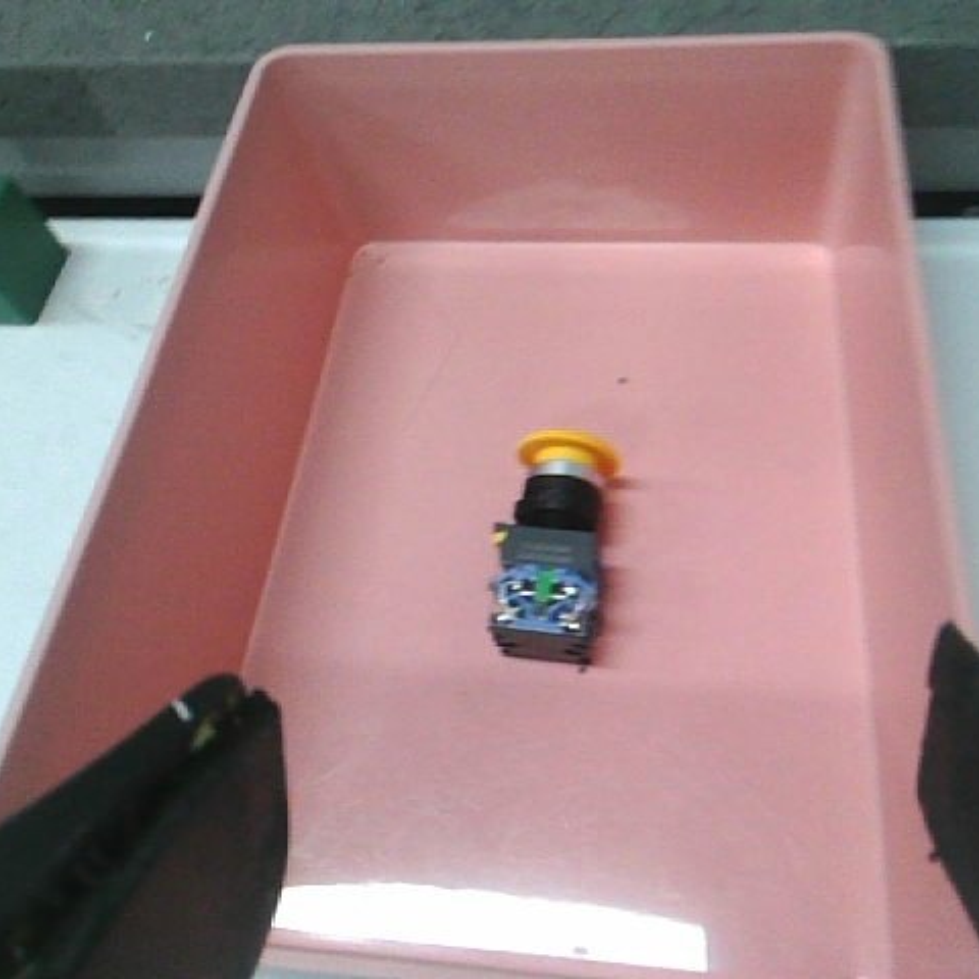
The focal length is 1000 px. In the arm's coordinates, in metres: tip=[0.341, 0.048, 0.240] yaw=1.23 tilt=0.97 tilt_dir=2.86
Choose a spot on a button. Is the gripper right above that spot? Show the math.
Button: pixel (555, 553)
Where the gripper would land: below the image
Gap right in the image ≈ -0.030 m
Gap up in the image ≈ 0.129 m
Image right, in the arm's axes = (cos(yaw), sin(yaw)) = (cos(1.23), sin(1.23)) = (0.334, 0.942)
Image up, in the arm's axes = (-sin(yaw), cos(yaw)) = (-0.942, 0.334)
Move = gap right · image right + gap up · image up = -0.030 · (0.334, 0.942) + 0.129 · (-0.942, 0.334) = (-0.132, 0.015) m
New position = tip + move = (0.341, 0.048) + (-0.132, 0.015) = (0.209, 0.063) m
Length of the move = √((-0.132)² + 0.015²) = 0.133 m
Lined up (within 0.02 m)? 0.133 ≥ 0.02, so no
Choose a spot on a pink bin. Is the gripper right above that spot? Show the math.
Pink bin: pixel (857, 614)
Where the gripper would land: below the image
Gap right in the image ≈ 0.072 m
Gap up in the image ≈ 0.118 m
Image right, in the arm's axes = (cos(yaw), sin(yaw)) = (cos(1.23), sin(1.23)) = (0.334, 0.942)
Image up, in the arm's axes = (-sin(yaw), cos(yaw)) = (-0.942, 0.334)
Move = gap right · image right + gap up · image up = 0.072 · (0.334, 0.942) + 0.118 · (-0.942, 0.334) = (-0.087, 0.107) m
New position = tip + move = (0.341, 0.048) + (-0.087, 0.107) = (0.254, 0.155) m
Length of the move = √((-0.087)² + 0.107²) = 0.138 m
Lined up (within 0.02 m)? 0.138 ≥ 0.02, so no
